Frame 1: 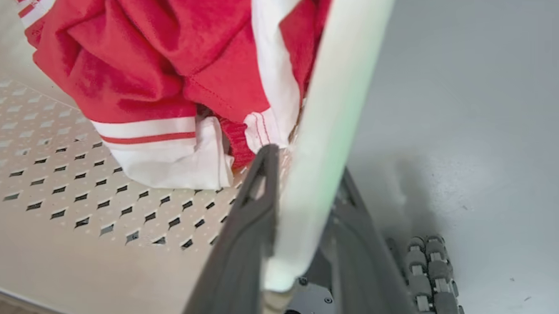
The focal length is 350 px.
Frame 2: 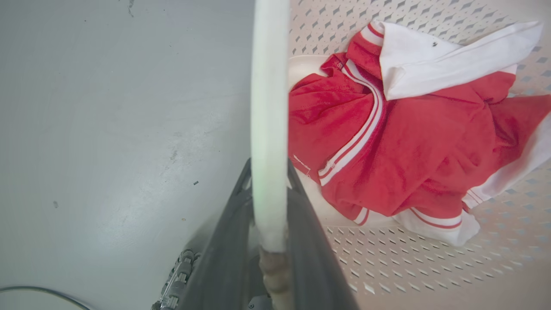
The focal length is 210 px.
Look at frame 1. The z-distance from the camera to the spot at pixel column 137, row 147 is 17.6 cm.
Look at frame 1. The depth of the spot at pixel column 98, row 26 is 16.3 cm.
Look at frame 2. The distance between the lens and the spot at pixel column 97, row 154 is 38.4 cm.
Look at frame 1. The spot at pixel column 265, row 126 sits 16.8 cm from the camera.
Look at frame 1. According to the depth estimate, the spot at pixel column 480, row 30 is 34.7 cm from the camera.
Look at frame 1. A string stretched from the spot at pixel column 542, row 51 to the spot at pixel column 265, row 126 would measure 34.1 cm.
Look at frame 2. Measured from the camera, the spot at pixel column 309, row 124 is 24.4 cm away.
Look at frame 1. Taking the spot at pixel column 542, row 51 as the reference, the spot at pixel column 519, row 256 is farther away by 9.4 cm.
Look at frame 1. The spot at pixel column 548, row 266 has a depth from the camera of 43.2 cm.
